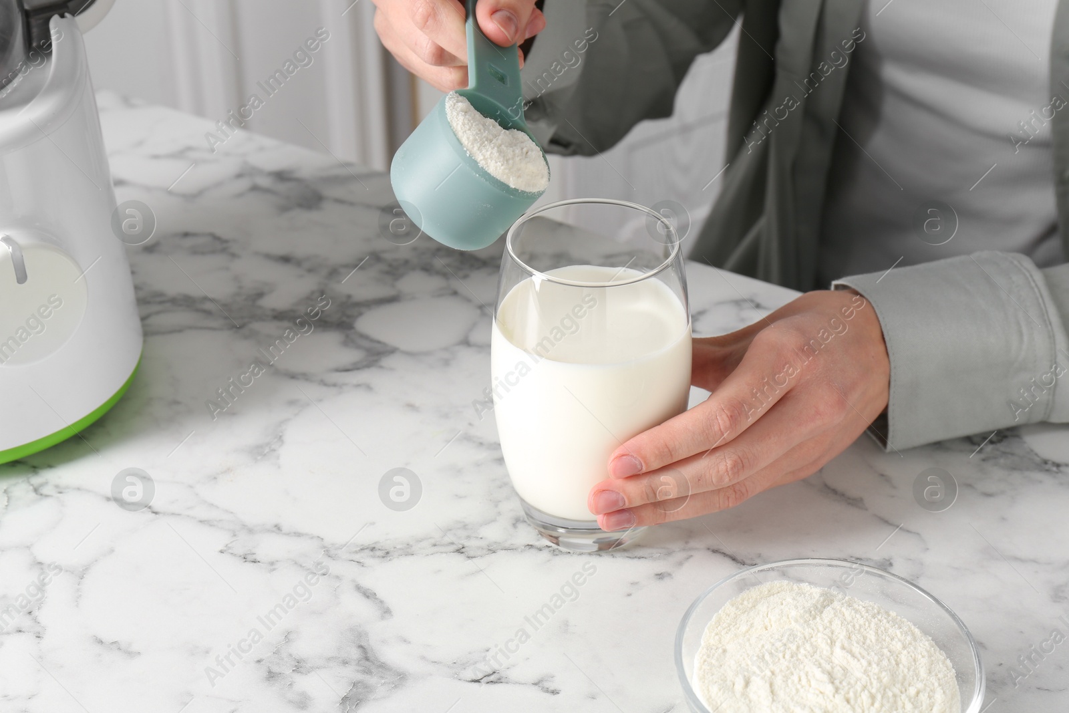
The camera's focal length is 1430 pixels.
Question: Which object is longer along its longest side, the drinking glass or the white protein powder in scoop @ (497, 146)?
Answer: drinking glass

Question: Tell me how wide the drinking glass is. Use inches. Digits only.
Answer: 3.1

Question: In this picture, how far from the camera is the drinking glass, in inches? Digits only.
Answer: 21.4

